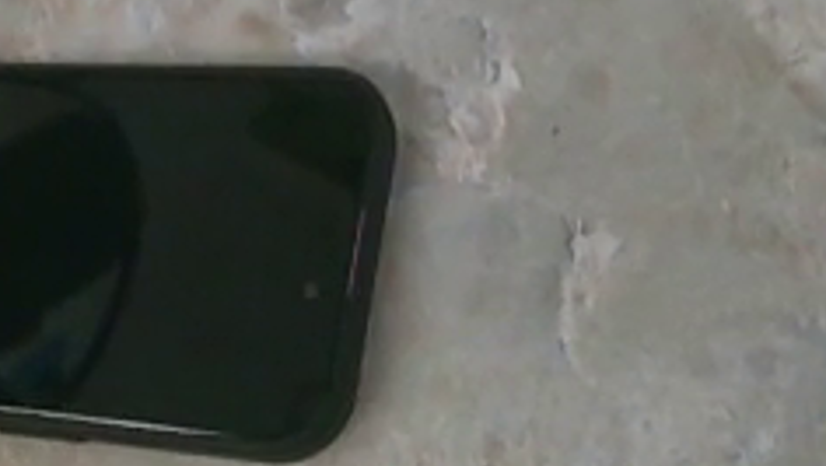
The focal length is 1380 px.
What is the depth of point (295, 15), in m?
0.280
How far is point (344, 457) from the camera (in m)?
0.237
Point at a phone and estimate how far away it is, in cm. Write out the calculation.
Pixel: (22, 250)
Endpoints: (6, 428), (45, 69)
Size in pixels = √((45 − 6)² + (428 − 69)²) = 361 px
Real size ≈ 7.3 cm
Depth = focal length × real size ÷ size in pixels = 1380 × 7.3 ÷ 361 = 27.9 cm
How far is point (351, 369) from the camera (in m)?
0.235
